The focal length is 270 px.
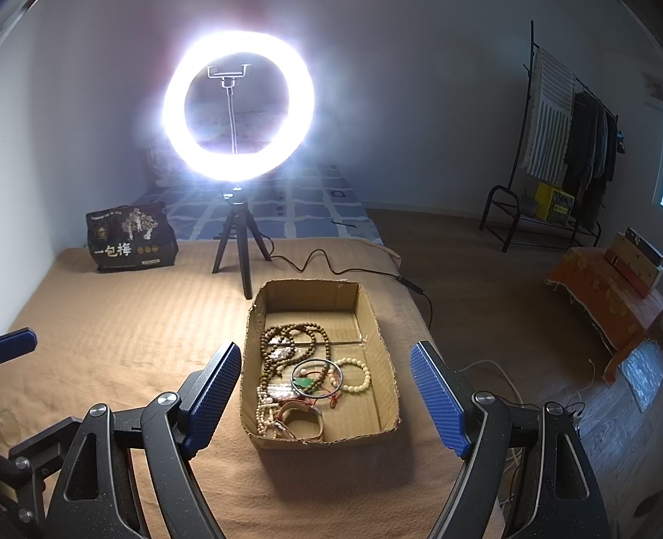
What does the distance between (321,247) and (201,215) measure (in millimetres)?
457

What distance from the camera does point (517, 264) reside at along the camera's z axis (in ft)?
4.556

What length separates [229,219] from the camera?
477mm

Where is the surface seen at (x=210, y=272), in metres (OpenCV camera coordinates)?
(-0.263, 0.006, 0.540)

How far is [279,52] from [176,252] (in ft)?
1.639

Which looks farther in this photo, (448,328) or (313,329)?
(448,328)

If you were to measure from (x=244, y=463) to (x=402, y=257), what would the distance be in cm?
122.3

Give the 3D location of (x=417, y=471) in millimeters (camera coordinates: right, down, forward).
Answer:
(106, 245, 242)

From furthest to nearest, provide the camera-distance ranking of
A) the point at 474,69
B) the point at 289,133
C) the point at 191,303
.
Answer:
the point at 474,69
the point at 191,303
the point at 289,133

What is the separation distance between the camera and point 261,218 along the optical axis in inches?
32.36

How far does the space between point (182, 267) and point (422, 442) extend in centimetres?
58.1

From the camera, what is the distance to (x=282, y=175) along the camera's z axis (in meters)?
1.248

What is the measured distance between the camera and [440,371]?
9.0cm

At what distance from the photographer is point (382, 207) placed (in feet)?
6.167

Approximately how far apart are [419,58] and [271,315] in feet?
5.985

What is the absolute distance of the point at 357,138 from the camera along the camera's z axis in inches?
62.87

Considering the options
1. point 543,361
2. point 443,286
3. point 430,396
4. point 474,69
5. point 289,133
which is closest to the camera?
point 430,396

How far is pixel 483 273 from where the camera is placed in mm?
1266

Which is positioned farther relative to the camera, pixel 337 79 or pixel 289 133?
pixel 337 79

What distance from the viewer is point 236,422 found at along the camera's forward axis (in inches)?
11.12

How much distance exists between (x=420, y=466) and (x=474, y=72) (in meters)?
2.149

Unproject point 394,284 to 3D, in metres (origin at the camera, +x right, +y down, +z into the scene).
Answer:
(0.138, 0.033, 0.566)

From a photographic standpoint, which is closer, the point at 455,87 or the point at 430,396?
the point at 430,396
